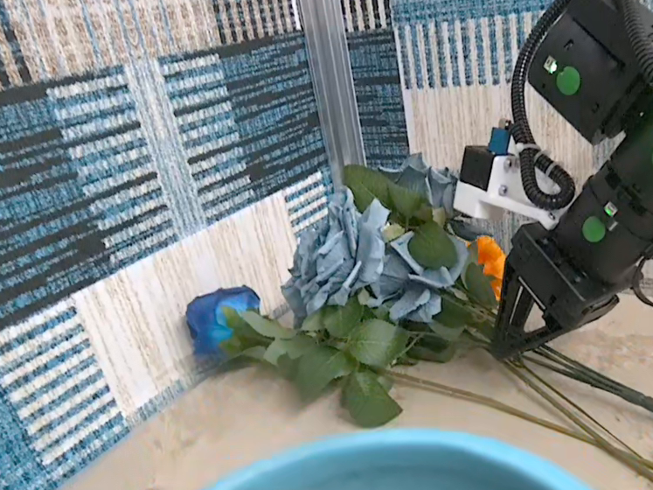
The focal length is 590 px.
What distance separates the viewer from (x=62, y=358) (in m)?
0.501

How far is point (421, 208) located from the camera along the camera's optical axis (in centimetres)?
47.0

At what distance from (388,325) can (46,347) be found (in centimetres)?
26.2

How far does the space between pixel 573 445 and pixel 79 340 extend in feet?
1.284

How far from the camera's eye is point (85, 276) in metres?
0.517

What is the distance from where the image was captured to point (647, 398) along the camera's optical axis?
37.7 centimetres

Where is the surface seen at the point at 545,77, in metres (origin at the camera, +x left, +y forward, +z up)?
(-0.138, 0.363, 0.097)

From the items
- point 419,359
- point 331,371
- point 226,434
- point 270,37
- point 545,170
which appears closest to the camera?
point 545,170

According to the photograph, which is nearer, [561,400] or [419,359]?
[561,400]

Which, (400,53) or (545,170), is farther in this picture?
(400,53)

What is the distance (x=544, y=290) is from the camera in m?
0.371

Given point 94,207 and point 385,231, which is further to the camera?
point 94,207

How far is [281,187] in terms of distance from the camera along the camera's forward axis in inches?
27.02

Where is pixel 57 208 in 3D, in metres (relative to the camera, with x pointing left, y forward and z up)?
(0.198, 0.501, 0.021)

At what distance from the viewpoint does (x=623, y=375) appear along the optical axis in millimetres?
422

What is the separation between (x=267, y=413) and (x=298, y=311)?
0.083m

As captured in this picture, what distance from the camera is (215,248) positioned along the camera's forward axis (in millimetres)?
617

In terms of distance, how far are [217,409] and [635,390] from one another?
33.4cm

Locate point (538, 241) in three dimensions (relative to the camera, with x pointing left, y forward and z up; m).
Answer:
(-0.138, 0.367, 0.002)

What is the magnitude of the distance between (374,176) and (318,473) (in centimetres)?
41.3

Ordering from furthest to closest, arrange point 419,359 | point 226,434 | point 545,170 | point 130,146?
point 130,146, point 419,359, point 226,434, point 545,170

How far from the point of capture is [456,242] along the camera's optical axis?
47.0cm

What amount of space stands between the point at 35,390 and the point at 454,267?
1.085 ft
